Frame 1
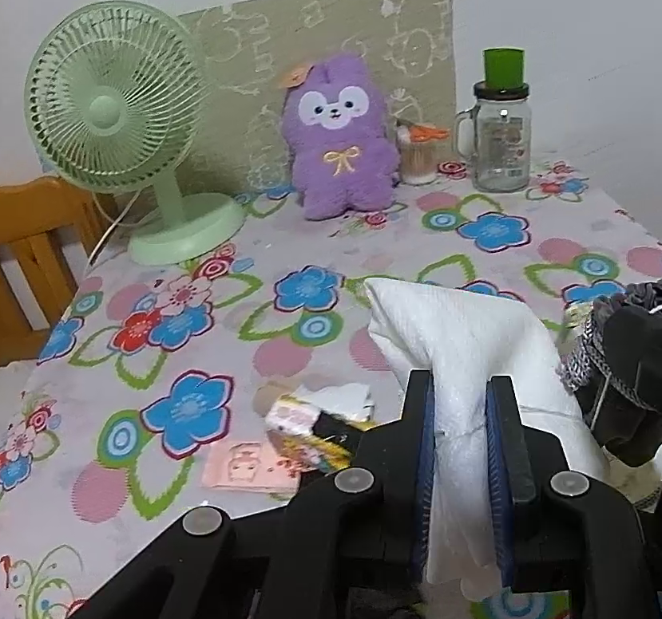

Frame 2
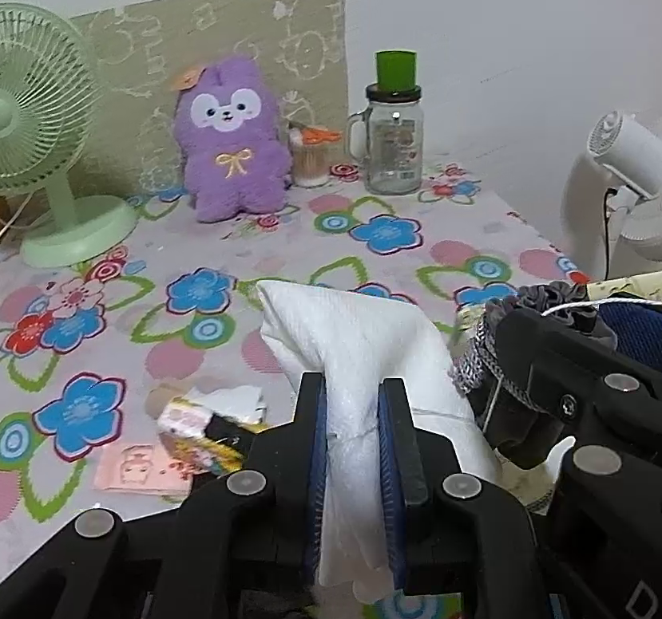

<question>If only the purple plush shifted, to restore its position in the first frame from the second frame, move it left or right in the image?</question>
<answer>right</answer>
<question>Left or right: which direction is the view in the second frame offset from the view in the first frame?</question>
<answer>right</answer>
